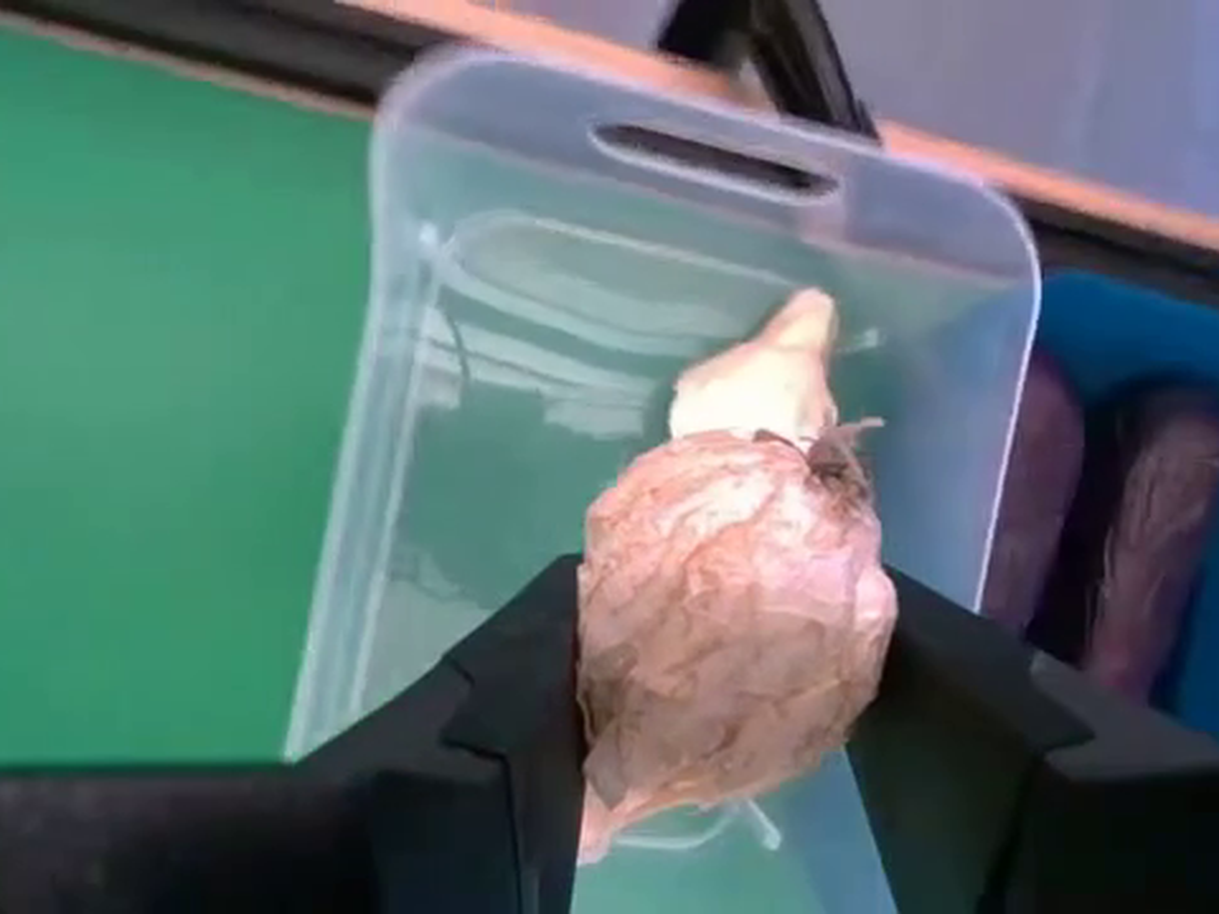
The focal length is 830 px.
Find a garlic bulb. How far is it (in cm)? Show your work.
Pixel: (737, 610)
Edge pixels: (580, 576), (885, 576)
Size in pixels = 885 − 580 = 305 px
True size ≈ 3.1 cm
Depth = focal length × true size / size in pixels = 830 × 3.1 / 305 = 8.4 cm
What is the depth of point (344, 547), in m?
0.232
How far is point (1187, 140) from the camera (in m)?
0.300
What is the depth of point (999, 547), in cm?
22.5
